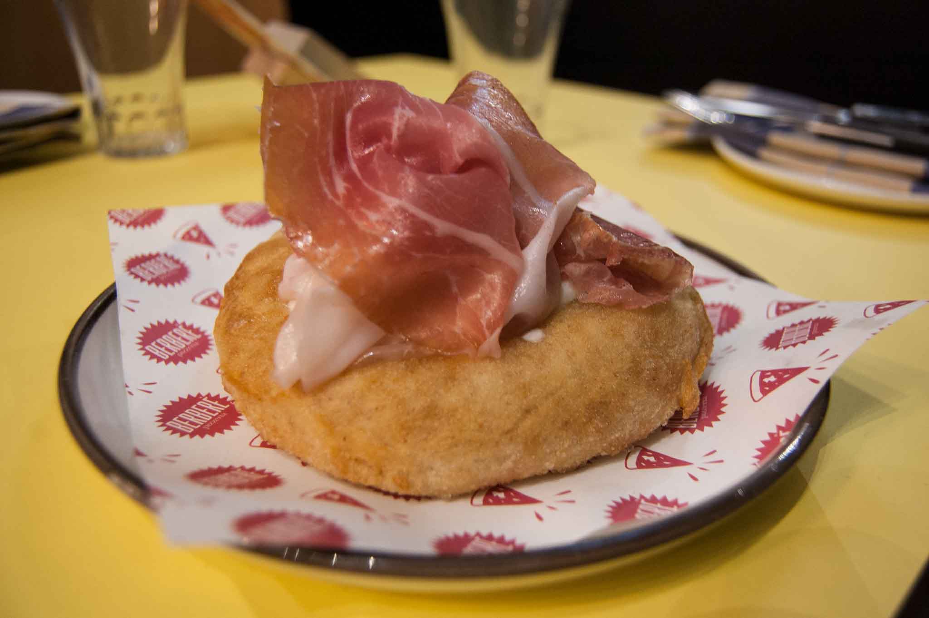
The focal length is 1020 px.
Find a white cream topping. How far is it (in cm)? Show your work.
Location: (318, 328)
Edge pixels: (308, 262), (321, 382)
Span in pixels = sqrt((321 - 308)^2 + (382 - 262)^2) = 121 px
Actual span ≈ 3.2 cm
Distance = focal length * actual span / span in pixels = 1020 * 3.2 / 121 = 27.0 cm
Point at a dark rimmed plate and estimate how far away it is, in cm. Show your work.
Location: (393, 569)
Edge pixels: (70, 424), (739, 507)
Span in pixels = sqrt((739 - 70)^2 + (507 - 424)^2) = 674 px
Actual span ≈ 15.4 cm
Distance = focal length * actual span / span in pixels = 1020 * 15.4 / 674 = 23.3 cm
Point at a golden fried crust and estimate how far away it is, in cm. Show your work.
Location: (463, 394)
Edge pixels: (229, 390), (698, 390)
Span in pixels = 698 - 229 = 469 px
Actual span ≈ 12.4 cm
Distance = focal length * actual span / span in pixels = 1020 * 12.4 / 469 = 27.0 cm
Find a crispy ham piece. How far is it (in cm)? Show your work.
Location: (432, 225)
Edge pixels: (268, 199), (688, 266)
Span in pixels = sqrt((688 - 268)^2 + (266 - 199)^2) = 425 px
Actual span ≈ 11.6 cm
Distance = focal length * actual span / span in pixels = 1020 * 11.6 / 425 = 27.8 cm
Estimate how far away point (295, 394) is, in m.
0.266
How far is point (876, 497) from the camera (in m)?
0.277
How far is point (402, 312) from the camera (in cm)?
27.3
